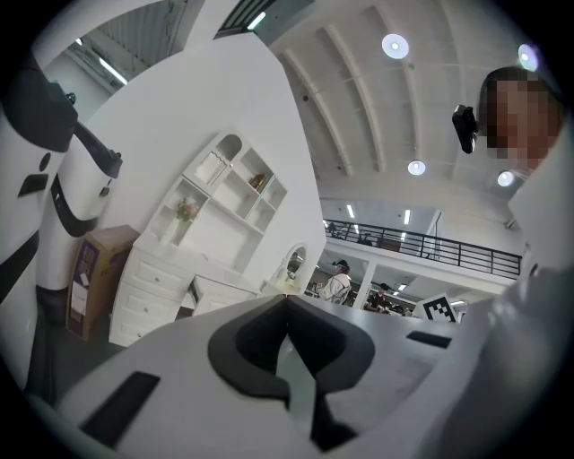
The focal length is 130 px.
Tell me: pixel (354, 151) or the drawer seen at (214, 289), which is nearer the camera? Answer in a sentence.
That would be the drawer seen at (214, 289).

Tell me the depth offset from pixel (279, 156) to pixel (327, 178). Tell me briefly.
16.5 feet more distance.

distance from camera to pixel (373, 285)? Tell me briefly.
13.1 feet.

